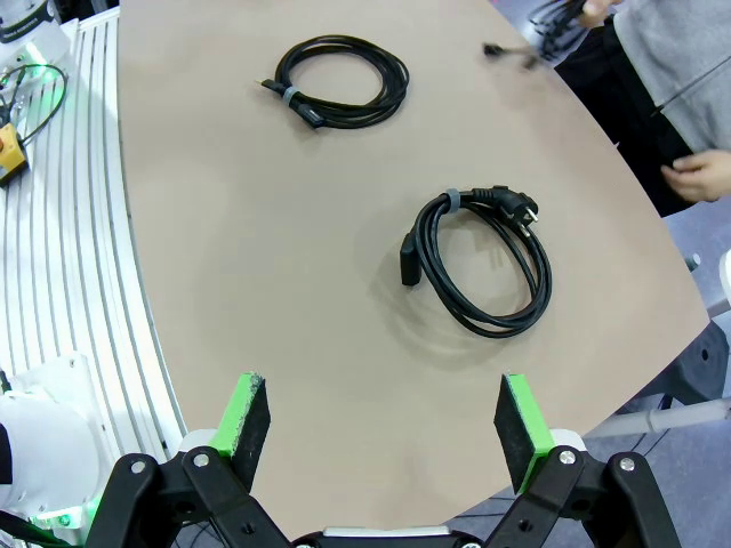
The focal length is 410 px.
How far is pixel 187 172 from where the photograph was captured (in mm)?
389

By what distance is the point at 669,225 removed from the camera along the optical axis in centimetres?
156.4

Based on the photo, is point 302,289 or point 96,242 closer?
point 302,289

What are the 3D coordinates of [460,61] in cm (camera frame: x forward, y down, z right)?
(50.0, -30.3, 12.7)

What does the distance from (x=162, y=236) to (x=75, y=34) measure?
771 mm

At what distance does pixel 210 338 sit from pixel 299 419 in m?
0.102

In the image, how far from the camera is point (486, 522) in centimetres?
107.2

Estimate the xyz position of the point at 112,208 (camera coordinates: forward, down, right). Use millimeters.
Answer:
(521, -110, -373)

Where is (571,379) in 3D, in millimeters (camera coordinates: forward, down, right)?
(361, 93, 198)

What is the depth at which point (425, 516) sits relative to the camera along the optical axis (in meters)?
0.304

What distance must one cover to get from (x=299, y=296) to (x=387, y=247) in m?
0.094

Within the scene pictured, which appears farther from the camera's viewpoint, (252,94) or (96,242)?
(96,242)

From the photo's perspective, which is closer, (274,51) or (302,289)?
(302,289)

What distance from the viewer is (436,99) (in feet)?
1.521

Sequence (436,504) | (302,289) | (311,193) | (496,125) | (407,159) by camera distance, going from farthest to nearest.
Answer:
(496,125) → (407,159) → (311,193) → (302,289) → (436,504)

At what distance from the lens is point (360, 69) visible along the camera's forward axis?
0.468 m

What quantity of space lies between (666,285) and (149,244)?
1.903ft

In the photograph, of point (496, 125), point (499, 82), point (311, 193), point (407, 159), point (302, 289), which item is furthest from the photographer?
point (499, 82)

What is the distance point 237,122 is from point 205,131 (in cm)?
3.7

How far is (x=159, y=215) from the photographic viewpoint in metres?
0.369

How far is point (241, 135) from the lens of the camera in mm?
412

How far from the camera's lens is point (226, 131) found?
0.412 m

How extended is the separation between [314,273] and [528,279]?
0.207 meters
